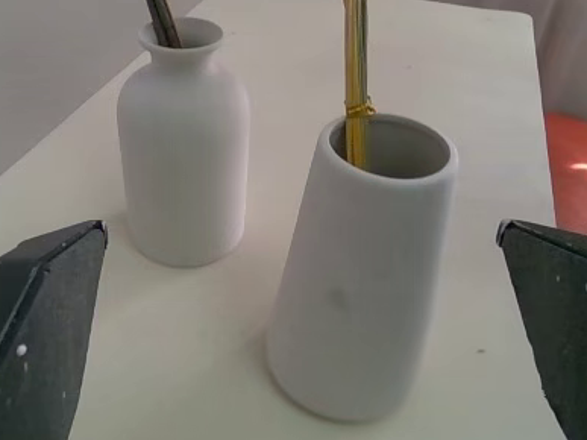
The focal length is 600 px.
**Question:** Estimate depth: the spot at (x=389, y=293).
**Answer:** 10.1 inches

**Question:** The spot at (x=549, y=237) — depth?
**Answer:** 3.7 inches

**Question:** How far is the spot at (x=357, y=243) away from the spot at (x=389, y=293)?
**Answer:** 1.2 inches

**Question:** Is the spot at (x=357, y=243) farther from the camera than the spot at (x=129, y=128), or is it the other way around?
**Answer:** the spot at (x=129, y=128)

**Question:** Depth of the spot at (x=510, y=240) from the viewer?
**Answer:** 4.2 inches

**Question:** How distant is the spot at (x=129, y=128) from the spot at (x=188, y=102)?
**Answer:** 1.5 inches

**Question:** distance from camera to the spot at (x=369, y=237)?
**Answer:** 9.4 inches

